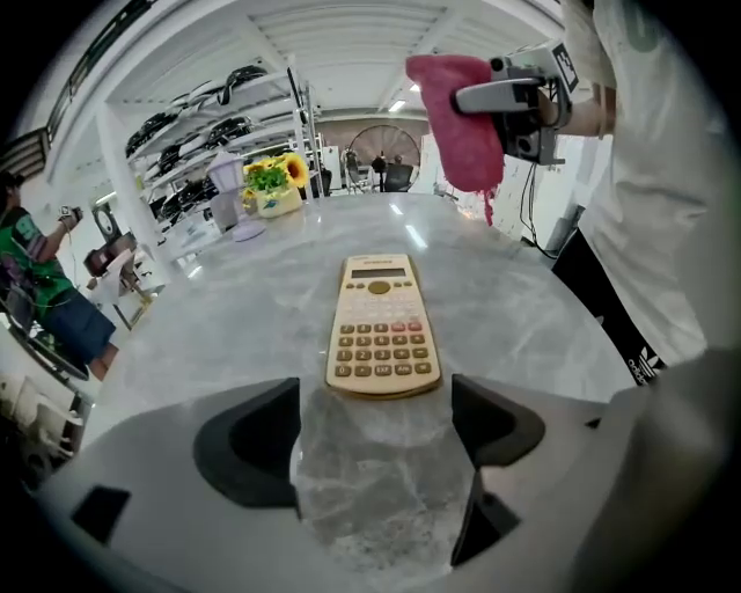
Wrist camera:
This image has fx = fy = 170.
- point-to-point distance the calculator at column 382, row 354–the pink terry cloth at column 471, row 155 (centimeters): 19.9
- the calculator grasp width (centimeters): 7.2
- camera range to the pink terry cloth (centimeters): 13.3
